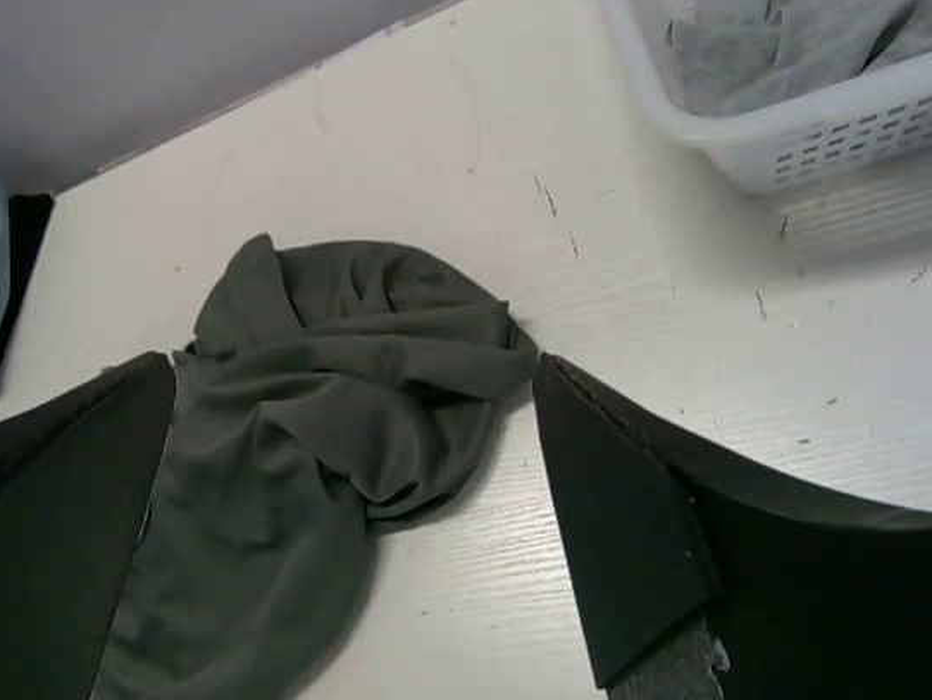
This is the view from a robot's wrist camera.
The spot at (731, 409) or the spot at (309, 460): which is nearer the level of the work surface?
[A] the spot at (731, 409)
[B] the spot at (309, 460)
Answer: A
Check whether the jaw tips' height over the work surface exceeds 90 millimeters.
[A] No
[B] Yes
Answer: B
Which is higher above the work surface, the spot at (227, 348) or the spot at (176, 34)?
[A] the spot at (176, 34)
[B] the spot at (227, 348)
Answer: A
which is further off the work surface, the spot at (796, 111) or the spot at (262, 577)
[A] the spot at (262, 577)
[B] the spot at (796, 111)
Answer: B
